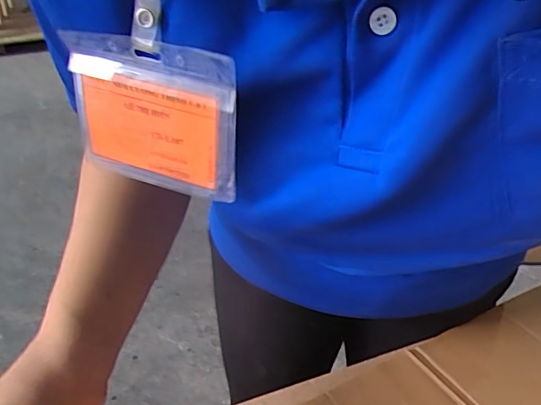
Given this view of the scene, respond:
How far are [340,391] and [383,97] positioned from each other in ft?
1.160

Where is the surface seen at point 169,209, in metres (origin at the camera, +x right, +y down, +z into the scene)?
(-0.090, 0.007, 0.417)

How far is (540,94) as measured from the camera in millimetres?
175

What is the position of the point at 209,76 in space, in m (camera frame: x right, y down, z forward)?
(-0.030, -0.062, 0.231)

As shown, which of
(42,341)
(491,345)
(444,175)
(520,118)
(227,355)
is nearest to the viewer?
(520,118)

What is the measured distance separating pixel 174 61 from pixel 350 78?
3.42 inches

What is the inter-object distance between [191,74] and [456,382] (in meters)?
0.425

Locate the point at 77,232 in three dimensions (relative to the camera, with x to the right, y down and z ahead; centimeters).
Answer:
(-15.1, 2.3, 36.9)

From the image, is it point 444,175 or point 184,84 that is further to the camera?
point 184,84

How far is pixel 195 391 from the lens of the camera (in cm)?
138.4

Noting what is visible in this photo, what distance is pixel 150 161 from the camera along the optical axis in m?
0.269

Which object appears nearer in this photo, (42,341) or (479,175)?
(479,175)

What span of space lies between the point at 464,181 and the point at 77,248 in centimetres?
28.1

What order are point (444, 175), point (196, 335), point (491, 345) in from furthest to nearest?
point (196, 335), point (491, 345), point (444, 175)

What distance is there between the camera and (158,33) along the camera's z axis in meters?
0.229

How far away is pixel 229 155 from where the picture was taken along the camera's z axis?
0.250 meters

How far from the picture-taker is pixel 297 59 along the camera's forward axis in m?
0.227

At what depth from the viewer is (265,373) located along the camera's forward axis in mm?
583

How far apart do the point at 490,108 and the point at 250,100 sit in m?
0.109

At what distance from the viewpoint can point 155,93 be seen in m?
0.246

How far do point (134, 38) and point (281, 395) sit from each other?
15.10 inches

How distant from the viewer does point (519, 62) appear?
171 millimetres

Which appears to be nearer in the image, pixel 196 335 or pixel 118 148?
pixel 118 148
